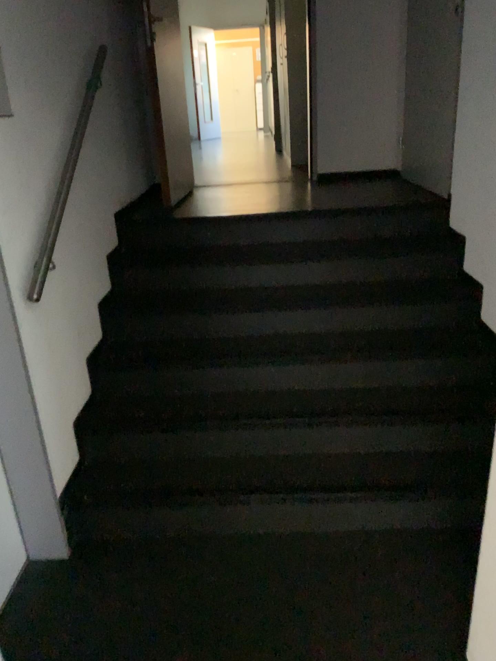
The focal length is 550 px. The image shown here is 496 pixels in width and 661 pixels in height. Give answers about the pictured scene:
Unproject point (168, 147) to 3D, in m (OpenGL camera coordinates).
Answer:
(-0.53, 1.19, -3.74)

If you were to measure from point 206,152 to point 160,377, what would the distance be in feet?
7.61

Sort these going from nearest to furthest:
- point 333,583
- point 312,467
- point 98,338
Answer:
point 333,583
point 312,467
point 98,338

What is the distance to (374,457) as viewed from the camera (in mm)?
2270

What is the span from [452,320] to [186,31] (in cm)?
269

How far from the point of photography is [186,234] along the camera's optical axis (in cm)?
313

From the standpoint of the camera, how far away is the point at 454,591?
6.09 ft

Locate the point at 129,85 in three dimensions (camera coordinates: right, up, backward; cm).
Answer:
(-76, 154, -359)

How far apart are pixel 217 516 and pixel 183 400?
1.75ft

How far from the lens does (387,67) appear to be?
392 centimetres

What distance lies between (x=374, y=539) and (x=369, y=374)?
732mm

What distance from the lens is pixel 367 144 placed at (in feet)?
13.5

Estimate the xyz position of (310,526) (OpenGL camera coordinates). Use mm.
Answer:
(247, -796, -2164)

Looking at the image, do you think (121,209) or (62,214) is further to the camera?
(121,209)

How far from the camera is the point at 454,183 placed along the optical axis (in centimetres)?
279

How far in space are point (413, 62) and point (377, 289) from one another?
1.62 meters

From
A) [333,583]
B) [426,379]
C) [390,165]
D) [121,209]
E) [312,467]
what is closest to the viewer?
[333,583]

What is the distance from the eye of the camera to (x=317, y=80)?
393cm

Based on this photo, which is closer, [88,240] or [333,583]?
[333,583]

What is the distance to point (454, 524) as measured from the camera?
2.10m

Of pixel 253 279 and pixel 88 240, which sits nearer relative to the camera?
pixel 88 240

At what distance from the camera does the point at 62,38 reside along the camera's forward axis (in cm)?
233

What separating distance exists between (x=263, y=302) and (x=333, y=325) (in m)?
0.37
